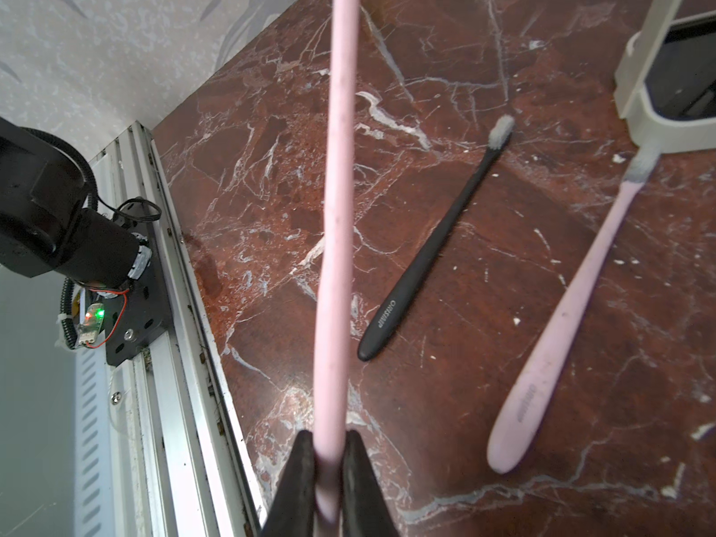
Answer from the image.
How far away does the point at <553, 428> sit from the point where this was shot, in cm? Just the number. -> 15.5
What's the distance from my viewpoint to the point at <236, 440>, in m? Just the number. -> 0.202
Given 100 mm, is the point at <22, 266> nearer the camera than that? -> no
